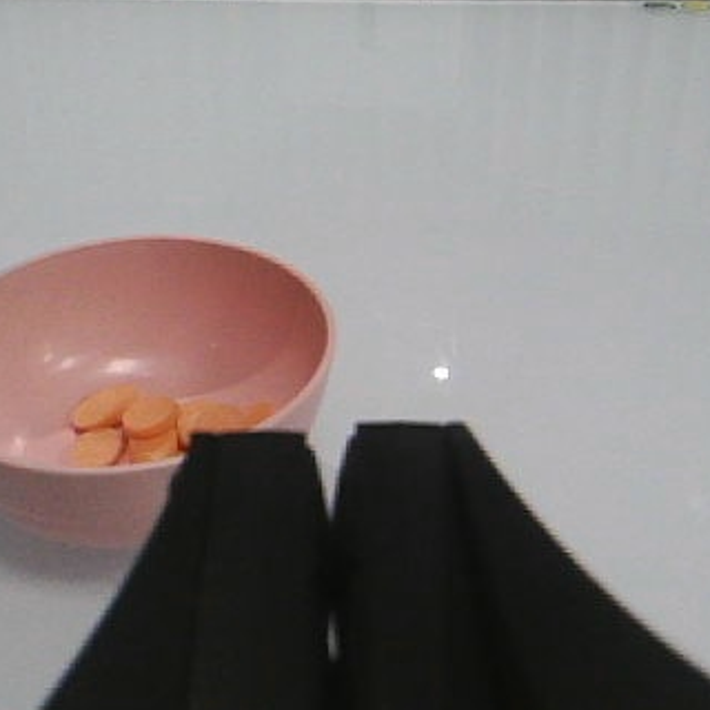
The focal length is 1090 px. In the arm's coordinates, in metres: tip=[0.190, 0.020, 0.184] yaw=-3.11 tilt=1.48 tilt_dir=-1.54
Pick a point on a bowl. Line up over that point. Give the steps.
Bowl: pixel (123, 371)
Going straight down, the gripper lands at: (332, 511)
Offset right in the image ≈ -0.084 m
Offset up in the image ≈ 0.260 m
Image right, in the arm's axes = (cos(yaw), sin(yaw)) = (cos(-3.11), sin(-3.11)) = (-1.000, -0.032)
Image up, in the arm's axes = (-sin(yaw), cos(yaw)) = (0.032, -1.000)
Move = offset right * image right + offset up * image up = -0.084 * (-1.000, -0.032) + 0.260 * (0.032, -1.000) = (0.092, -0.257) m
New position = tip + move = (0.190, 0.020) + (0.092, -0.257) = (0.282, -0.237) m
Length of the move = sqrt(0.092^2 + (-0.257)^2) = 0.273 m
Lined up before moving (within 0.02 m)? 0.273 >= 0.02, so no
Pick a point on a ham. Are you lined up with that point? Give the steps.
Ham: pixel (156, 424)
Going straight down, the gripper lands at: (332, 511)
Offset right in the image ≈ -0.064 m
Offset up in the image ≈ 0.212 m
Image right, in the arm's axes = (cos(yaw), sin(yaw)) = (cos(-3.11), sin(-3.11)) = (-1.000, -0.032)
Image up, in the arm's axes = (-sin(yaw), cos(yaw)) = (0.032, -1.000)
Move = offset right * image right + offset up * image up = -0.064 * (-1.000, -0.032) + 0.212 * (0.032, -1.000) = (0.071, -0.210) m
New position = tip + move = (0.190, 0.020) + (0.071, -0.210) = (0.261, -0.190) m
Length of the move = sqrt(0.071^2 + (-0.210)^2) = 0.222 m
Lined up (within 0.02 m)? 0.222 >= 0.02, so no
